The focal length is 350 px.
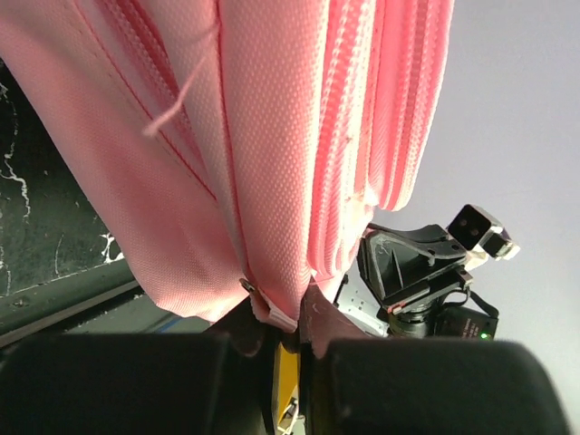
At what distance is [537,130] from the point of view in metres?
0.745

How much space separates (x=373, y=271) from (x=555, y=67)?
70.1 centimetres

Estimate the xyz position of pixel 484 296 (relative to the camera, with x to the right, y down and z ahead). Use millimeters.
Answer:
(456, 180, 828)

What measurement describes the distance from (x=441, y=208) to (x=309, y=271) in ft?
2.607

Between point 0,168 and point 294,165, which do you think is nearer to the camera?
point 294,165

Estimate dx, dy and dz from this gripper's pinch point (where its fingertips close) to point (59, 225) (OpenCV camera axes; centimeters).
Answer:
(-13.8, -1.7, 6.2)

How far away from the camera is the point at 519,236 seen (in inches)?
30.95

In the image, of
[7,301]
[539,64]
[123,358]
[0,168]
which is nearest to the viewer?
[123,358]

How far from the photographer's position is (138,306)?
323mm

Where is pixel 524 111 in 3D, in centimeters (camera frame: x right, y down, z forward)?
(49.8, -23.3, 74.7)

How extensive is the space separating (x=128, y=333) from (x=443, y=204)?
86.9 cm

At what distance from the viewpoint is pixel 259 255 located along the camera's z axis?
9.7 centimetres

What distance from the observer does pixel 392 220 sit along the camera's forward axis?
854mm

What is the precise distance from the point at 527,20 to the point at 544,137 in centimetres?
24.2

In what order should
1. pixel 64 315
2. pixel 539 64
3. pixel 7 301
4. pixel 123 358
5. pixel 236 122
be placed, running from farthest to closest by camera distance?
pixel 539 64
pixel 64 315
pixel 7 301
pixel 236 122
pixel 123 358

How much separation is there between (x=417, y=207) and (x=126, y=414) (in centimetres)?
86.4

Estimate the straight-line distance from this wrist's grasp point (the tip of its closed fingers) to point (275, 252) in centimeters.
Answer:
5.4

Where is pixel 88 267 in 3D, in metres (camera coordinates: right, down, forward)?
(-0.143, 0.033, 0.246)

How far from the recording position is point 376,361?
41 mm

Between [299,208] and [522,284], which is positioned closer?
[299,208]

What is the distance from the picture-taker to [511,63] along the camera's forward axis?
0.740 metres

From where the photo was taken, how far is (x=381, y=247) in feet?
1.085

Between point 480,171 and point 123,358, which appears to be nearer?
point 123,358

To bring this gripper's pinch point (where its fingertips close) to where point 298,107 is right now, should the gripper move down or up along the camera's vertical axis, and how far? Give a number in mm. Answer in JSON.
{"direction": "up", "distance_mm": 45}

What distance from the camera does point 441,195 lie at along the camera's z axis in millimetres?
817

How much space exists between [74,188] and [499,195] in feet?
2.717

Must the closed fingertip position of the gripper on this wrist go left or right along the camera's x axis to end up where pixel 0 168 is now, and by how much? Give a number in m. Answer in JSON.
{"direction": "left", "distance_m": 0.138}
